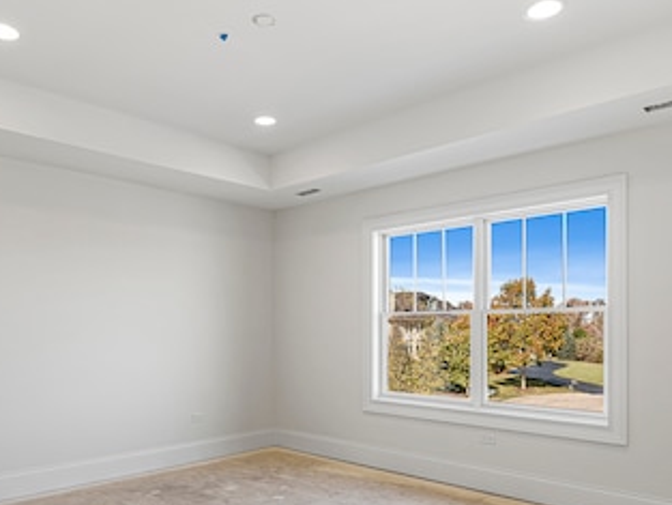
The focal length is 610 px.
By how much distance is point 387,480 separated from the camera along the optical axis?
4.97 m

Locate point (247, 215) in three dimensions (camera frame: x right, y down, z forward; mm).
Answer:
(-937, -356, 6338)

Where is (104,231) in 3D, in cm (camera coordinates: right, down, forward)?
(-197, -17, 504)

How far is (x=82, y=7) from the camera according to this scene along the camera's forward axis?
10.3 ft

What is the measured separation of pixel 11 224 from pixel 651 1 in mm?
4269

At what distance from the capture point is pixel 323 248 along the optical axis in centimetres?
612

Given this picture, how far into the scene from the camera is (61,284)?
4709mm

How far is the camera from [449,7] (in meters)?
3.33

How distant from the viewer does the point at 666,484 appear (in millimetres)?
3938

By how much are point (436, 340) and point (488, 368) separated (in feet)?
1.89

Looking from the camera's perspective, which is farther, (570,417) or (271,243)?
(271,243)

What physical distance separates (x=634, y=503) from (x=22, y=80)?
4.84m

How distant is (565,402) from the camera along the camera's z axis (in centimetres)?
461

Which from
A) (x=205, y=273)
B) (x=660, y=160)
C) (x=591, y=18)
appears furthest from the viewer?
(x=205, y=273)

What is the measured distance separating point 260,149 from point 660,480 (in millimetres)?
3964

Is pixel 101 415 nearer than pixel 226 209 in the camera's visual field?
Yes

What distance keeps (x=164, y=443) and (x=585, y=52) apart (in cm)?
439

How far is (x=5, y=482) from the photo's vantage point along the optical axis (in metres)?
4.15

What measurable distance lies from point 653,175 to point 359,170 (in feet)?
6.75

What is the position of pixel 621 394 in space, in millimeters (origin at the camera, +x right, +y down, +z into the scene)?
(1877, 963, 4193)

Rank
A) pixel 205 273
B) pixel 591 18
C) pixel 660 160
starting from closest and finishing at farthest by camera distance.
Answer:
pixel 591 18, pixel 660 160, pixel 205 273

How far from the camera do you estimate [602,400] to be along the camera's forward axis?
4432 millimetres

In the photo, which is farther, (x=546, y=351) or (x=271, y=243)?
(x=271, y=243)
